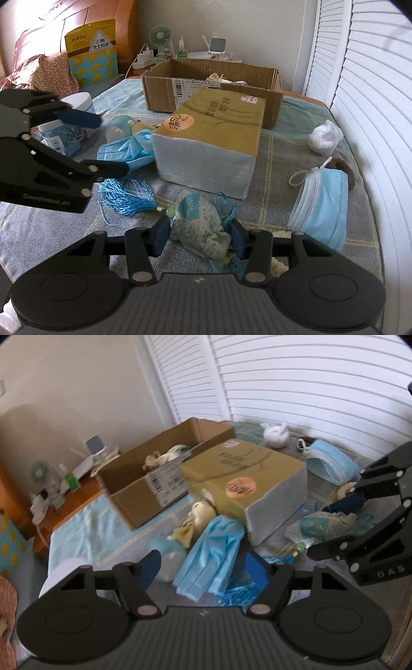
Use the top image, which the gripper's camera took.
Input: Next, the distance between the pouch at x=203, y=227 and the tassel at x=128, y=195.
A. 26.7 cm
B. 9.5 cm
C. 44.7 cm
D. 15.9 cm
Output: B
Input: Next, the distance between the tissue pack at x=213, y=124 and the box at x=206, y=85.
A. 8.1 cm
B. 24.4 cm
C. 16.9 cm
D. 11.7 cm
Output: D
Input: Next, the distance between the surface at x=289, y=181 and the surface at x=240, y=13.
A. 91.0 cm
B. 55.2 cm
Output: A
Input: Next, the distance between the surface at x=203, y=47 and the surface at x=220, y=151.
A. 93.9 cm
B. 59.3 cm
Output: A
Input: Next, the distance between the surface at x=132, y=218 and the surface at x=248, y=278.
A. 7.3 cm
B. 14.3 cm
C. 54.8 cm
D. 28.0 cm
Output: B
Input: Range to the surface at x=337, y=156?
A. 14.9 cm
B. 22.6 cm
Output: B
